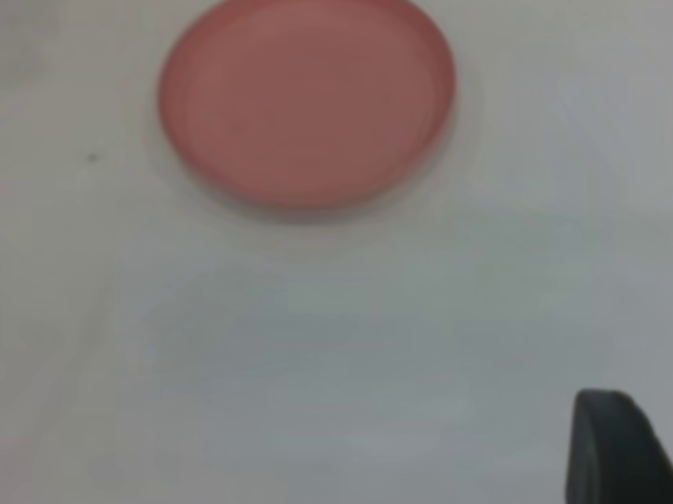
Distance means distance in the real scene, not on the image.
How far apart, point to point, are the spot at pixel (170, 24) and the spot at pixel (45, 214)? Use a full sentence.
=> The spot at pixel (170, 24) and the spot at pixel (45, 214) sit about 0.182 metres from each other.
From where the camera sits, does the spot at pixel (483, 429) lie nearer than the spot at pixel (555, 120)? Reply YES or NO.
=> YES
Could you check if the spot at pixel (170, 24) is closer to the camera than 0.9 metres? Reply YES or NO.
=> YES
Please tell me whether the spot at pixel (647, 387) or the spot at pixel (352, 195) is farther from the camera. Use a full sentence.
=> As for the spot at pixel (647, 387) and the spot at pixel (352, 195), the farther away is the spot at pixel (352, 195).
How far does the camera sit from the spot at pixel (45, 214)? Use a full sentence.
=> From where the picture was taken, the spot at pixel (45, 214) is about 0.535 metres away.
How far into the scene is the spot at pixel (378, 153), counting from the camera? Use a full sentence.
=> The estimated depth of the spot at pixel (378, 153) from the camera is 0.530 metres.
Give an estimate of the distance between the spot at pixel (483, 429) and the spot at pixel (378, 153). Use a full sentence.
=> The direct distance between the spot at pixel (483, 429) and the spot at pixel (378, 153) works out to 0.195 metres.
